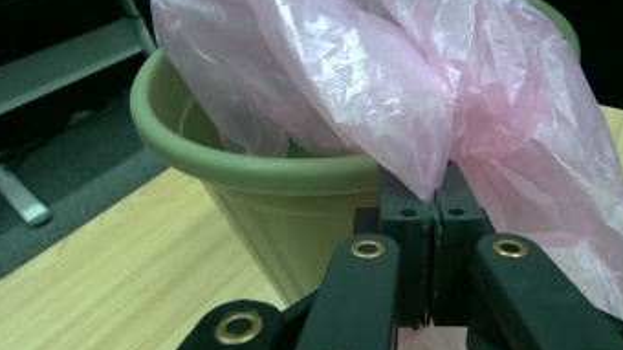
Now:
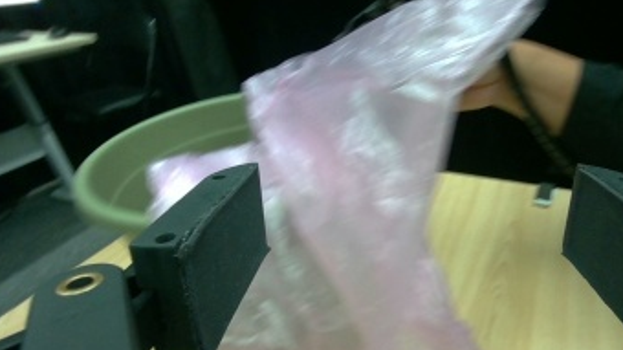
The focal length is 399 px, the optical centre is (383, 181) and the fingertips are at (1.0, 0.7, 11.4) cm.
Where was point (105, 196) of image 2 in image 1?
[167, 123]
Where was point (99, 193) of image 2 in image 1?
[159, 118]
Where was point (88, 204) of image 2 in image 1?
[152, 128]
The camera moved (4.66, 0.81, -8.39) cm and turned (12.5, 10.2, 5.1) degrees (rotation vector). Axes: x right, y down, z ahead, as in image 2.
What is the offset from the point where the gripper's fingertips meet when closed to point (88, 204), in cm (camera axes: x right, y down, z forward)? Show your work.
Same point in image 1: (152, 128)
Lens distortion: small
Without the rotation = (152, 128) rotated by (-12.5, -10.2, -5.1) degrees = (44, 241)
Shift in x = 44 - 88 = -44 px
Pixels from centre = 44 - 383 = -339 px
Depth = (focal length × move right - pixels from centre × move ahead) / shift = (399 × 4.66 - (-339) × (-8.39)) / (-44) = (1859.34 - 2844.21) / (-44) = -984.87 / (-44) = 22.4 cm
Right of the camera = (x - centre x) × depth / focal length = (88 - 383) × 22.4 / 399 = -16.6 cm
Down from the camera = (y - centre y) × depth / focal length = (204 - 181) × 22.4 / 399 = 1.3 cm
Offset = (right, down, depth) - fingertips = (-16.6, 1.3, 22.4) - (1.0, 0.7, 11.4) = (-17.6, 0.6, 11.0) cm
Would closing now pinch that exact spot? no
